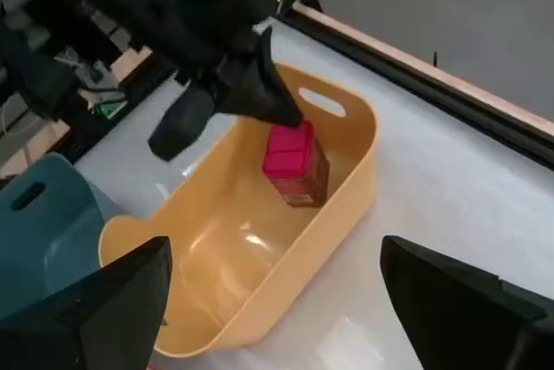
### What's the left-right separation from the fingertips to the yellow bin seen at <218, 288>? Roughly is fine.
Left by 42mm

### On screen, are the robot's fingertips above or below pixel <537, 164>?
Below

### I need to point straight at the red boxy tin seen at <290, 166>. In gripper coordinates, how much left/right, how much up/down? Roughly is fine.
Right by 35mm; down by 49mm

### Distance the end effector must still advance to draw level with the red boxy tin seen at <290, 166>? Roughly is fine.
248mm

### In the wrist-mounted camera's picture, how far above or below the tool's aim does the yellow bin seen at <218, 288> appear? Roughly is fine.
Down by 202mm

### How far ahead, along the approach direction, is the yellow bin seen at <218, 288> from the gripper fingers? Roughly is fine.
260mm

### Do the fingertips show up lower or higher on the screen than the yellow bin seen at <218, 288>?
Higher

